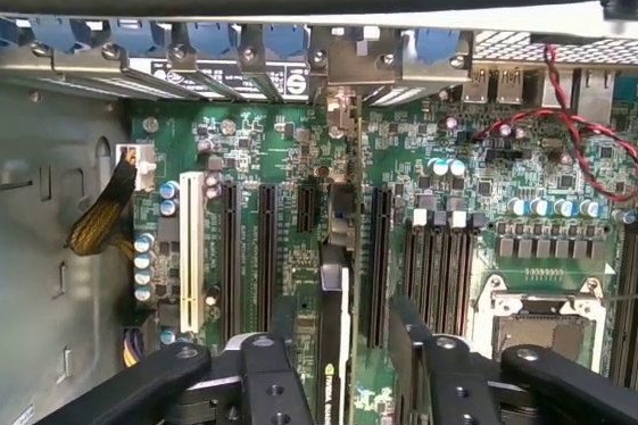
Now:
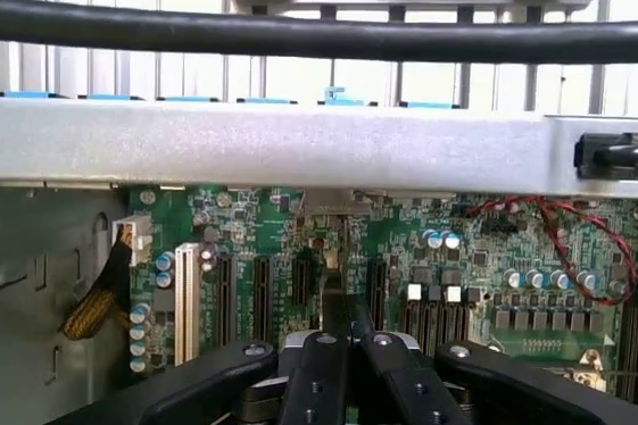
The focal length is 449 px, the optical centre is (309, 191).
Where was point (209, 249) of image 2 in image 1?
[214, 177]
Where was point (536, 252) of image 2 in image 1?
[540, 181]
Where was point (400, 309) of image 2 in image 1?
[405, 238]
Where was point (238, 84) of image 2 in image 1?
hidden
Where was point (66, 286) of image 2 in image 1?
[70, 204]
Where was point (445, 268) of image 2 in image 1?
[449, 197]
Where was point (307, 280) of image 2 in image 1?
[312, 207]
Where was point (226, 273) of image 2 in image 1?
[231, 200]
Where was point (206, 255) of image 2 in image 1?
[210, 181]
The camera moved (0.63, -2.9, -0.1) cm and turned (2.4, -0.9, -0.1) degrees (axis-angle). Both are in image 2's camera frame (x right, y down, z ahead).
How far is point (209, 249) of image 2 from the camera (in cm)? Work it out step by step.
Same point in image 1: (214, 177)
Lens distortion: small
Corrected for the turn = (214, 177) rotated by (-2.4, 0.9, 0.1) degrees = (221, 196)
Disparity in y = 196 - 249 = -53 px
Pixels from centre = 196 - 191 = 5 px
Depth = (focal length * move down - pixels from centre * move ahead) / disparity = (449 * (-2.9) - 5 * (-0.1)) / (-53) = (-1302.1 - (-0.5)) / (-53) = -1301.6 / (-53) = 24.6 cm
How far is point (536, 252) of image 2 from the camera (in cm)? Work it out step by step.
Same point in image 1: (540, 181)
Lens distortion: small
Corrected for the turn = (540, 181) rotated by (-2.4, 0.9, 0.1) degrees = (549, 200)
Disparity in y = 200 - 252 = -52 px
Pixels from centre = 200 - 191 = 9 px
Depth = (focal length * move down - pixels from centre * move ahead) / disparity = (449 * (-2.9) - 9 * (-0.1)) / (-52) = (-1302.1 - (-0.9)) / (-52) = -1301.2 / (-52) = 25.0 cm
